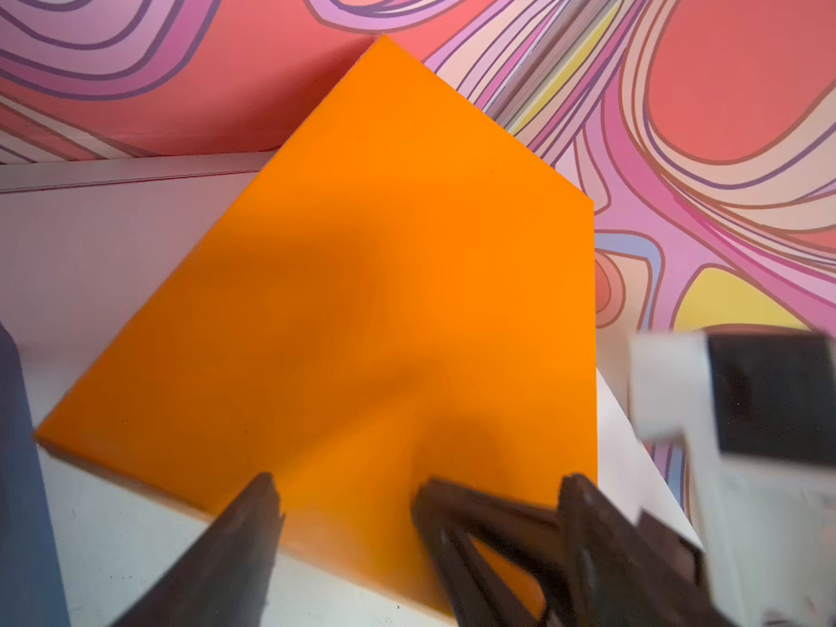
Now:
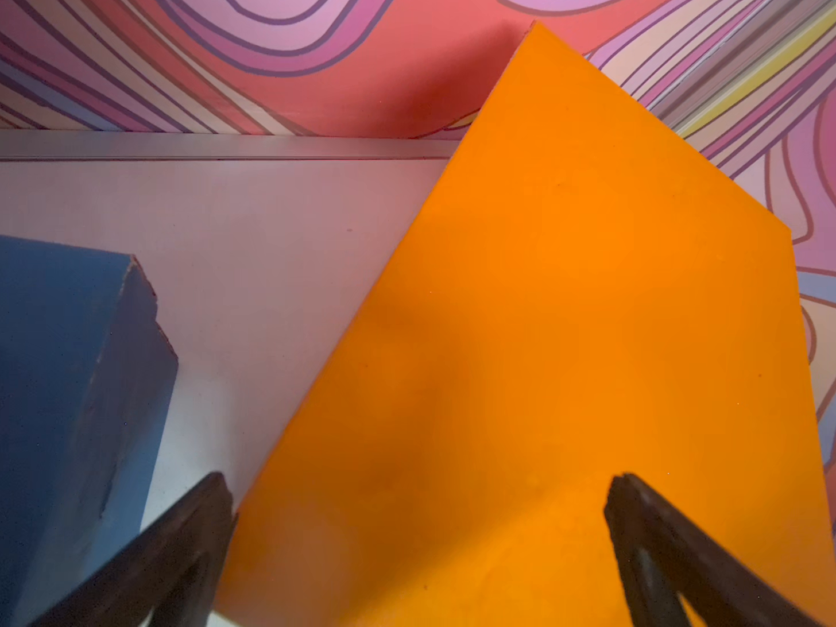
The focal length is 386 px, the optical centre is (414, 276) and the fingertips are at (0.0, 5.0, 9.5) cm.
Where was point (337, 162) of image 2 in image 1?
[182, 180]
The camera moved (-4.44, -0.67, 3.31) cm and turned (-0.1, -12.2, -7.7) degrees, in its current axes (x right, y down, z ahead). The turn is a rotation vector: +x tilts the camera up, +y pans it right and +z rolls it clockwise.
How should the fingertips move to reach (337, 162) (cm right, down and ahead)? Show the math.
In image 1: (182, 180)
Lens distortion: small
Without the rotation = (182, 180) rotated by (0.1, 12.2, 7.7) degrees = (295, 166)
Disparity in x = 295 - 337 = -42 px
Pixels from centre = 295 - 414 = -119 px
Depth = (focal length × move right - pixels from centre × move ahead) / disparity = (386 × (-4.44) - (-119) × 3.31) / (-42) = (-1713.84 - (-393.89)) / (-42) = -1319.95 / (-42) = 31.4 cm
Right of the camera ≈ -6.3 cm
Down from the camera ≈ -8.7 cm
From the fingertips = (right, down, depth) - fingertips = (-6.3, -8.7, 31.4) - (0.0, 5.0, 9.5) = (-6.3, -13.7, 21.9) cm
Between the fingers? no
